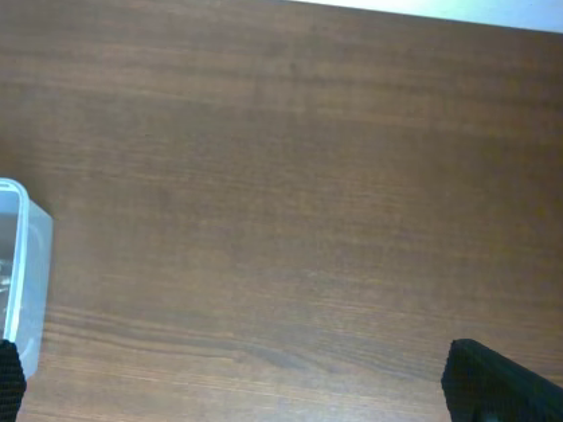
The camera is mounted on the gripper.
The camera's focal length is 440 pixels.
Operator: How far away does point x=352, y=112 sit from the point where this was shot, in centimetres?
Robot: ~51.9cm.
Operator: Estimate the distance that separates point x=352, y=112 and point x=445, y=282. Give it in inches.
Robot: ~8.4in.
